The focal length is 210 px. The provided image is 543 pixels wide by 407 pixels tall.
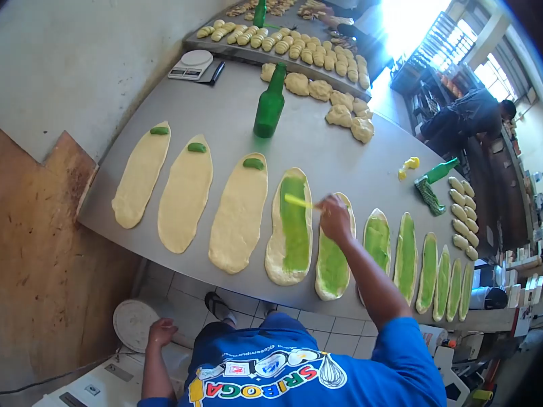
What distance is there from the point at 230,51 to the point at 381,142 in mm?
849

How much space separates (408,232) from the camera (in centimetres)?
70.5

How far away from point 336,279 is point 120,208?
668 millimetres

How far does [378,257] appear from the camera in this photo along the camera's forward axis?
617 millimetres

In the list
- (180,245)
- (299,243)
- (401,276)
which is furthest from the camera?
(401,276)

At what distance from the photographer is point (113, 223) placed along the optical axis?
0.51m

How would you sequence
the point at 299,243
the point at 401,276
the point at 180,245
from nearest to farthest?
the point at 180,245 < the point at 299,243 < the point at 401,276

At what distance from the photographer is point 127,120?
61.8cm

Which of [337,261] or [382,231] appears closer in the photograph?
[337,261]

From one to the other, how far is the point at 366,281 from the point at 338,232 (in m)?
0.14

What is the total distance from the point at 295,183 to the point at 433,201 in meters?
0.72

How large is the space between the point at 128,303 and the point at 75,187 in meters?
0.74

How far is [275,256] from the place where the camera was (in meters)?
0.56

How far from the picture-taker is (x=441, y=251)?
0.75 m

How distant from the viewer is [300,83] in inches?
31.38

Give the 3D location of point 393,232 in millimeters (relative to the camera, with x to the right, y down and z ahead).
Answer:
(465, 107, 690)

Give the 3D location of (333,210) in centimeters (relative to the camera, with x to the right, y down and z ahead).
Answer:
(15.1, 1.7, 49.1)

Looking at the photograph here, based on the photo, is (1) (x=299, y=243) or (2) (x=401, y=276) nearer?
(1) (x=299, y=243)

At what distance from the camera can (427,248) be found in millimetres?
717

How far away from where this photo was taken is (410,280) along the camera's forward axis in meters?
0.64

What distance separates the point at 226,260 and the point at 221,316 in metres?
0.93

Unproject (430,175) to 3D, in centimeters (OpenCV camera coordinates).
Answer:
(78.5, -13.9, 79.8)
